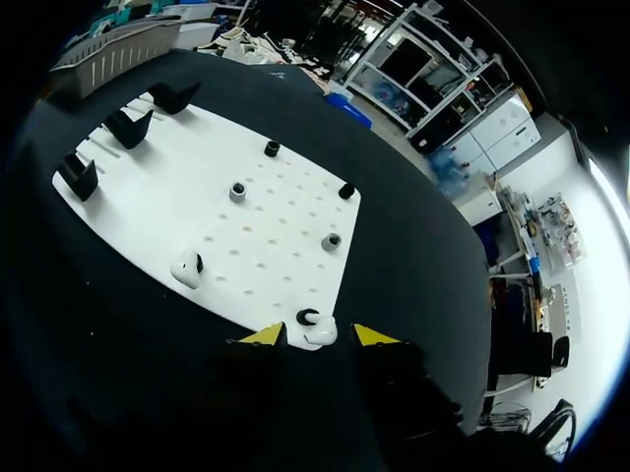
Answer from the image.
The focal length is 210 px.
relative depth the surface at (x=300, y=266) wrt the surface at (x=221, y=326) (cm): 3.4
the white pegboard at (x=266, y=236)–the surface at (x=344, y=251) distance (cm): 6.5
greater camera distance (the surface at (x=344, y=251), the white pegboard at (x=266, y=236)): surface at (x=344, y=251)
distance from camera to the surface at (x=378, y=197) (cm): 23.7
the surface at (x=444, y=153) depth (cm): 227.0
the surface at (x=364, y=299) depth estimate (cm): 17.2
